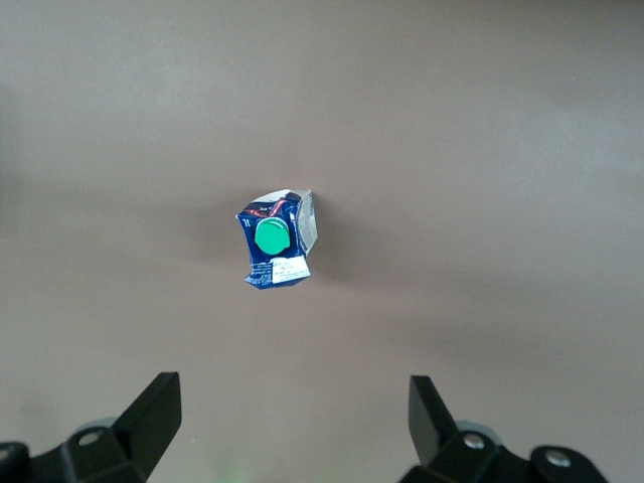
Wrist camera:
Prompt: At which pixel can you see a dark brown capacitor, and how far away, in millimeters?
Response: No dark brown capacitor in view.

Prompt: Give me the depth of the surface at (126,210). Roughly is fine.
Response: About 557mm.

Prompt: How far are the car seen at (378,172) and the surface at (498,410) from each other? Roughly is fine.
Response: Not visible.

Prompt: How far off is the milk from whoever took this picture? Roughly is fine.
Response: About 364mm.

